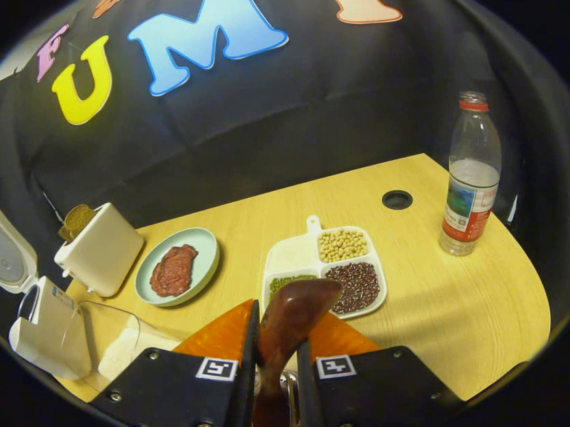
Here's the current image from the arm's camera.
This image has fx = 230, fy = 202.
Question: From where this photo was taken, how far away is the worktop at (451, 300)? In metres, please.
Answer: 0.185 m

Question: Between the toaster at (98, 250) and the point at (147, 267), what's the distance? In metres, please.
Answer: 0.132 m

Question: What is the direct line distance between the point at (300, 346) and the worktop at (451, 300)? In metres, please.
Answer: 0.219 m

Question: Which one is farther, camera-wise: the toaster at (98, 250) or the point at (347, 282)?
Answer: The toaster at (98, 250)

Question: what is distance of the point at (138, 89) to the camera
In metres, please.
Answer: 0.376 m

Question: How far from the camera would you say the point at (286, 213) is? In metres, please.
Answer: 0.427 m

Question: What's the camera depth reading for the point at (300, 346)? In metres, please.
Answer: 0.085 m

Question: The point at (348, 259) is less than 0.37 m from camera, true?
Answer: Yes

